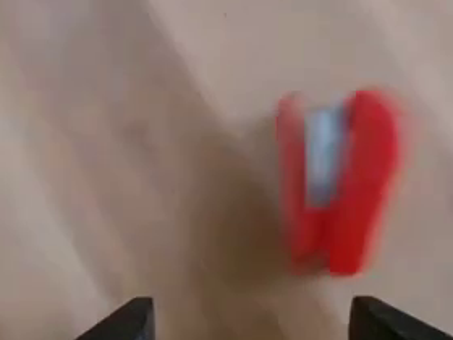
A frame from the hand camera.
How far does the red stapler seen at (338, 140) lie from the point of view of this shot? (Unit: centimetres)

10.6 cm

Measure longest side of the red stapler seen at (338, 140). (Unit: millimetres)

35 mm

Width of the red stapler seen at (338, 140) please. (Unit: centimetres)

2.2 cm

